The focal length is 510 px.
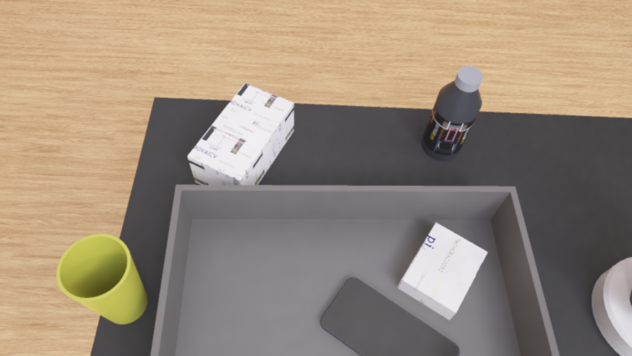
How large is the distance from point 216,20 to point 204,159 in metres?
1.27

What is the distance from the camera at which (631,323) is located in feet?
1.85

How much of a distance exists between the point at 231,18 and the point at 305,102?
0.45 m

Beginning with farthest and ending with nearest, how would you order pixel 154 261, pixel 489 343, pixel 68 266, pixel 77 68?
pixel 77 68 > pixel 154 261 > pixel 489 343 > pixel 68 266

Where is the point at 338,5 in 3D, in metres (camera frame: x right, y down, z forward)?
(0.082, -0.619, 1.822)

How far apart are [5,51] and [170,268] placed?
58.29 inches

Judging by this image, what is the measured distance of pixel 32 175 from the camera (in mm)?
1401

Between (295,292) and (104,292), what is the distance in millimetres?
217

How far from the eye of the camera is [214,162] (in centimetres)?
62.0

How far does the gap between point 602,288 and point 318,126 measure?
41.3 centimetres

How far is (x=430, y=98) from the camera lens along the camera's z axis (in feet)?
5.27

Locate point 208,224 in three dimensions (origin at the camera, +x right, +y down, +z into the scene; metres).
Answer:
(-0.136, 0.059, 0.642)

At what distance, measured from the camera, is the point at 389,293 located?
604 mm

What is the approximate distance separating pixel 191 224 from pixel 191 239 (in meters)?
0.02

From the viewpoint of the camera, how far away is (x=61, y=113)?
1517 millimetres

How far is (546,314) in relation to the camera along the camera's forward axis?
52.4 cm

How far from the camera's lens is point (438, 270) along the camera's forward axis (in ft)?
1.94

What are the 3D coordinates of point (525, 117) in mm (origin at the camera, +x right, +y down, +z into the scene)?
(313, -90, 759)

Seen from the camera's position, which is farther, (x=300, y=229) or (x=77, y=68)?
(x=77, y=68)

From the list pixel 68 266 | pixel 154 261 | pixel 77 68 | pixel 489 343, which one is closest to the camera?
pixel 68 266

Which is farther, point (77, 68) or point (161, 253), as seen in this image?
point (77, 68)

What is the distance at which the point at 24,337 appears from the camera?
1.17 meters

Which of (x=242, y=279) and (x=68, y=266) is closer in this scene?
(x=68, y=266)
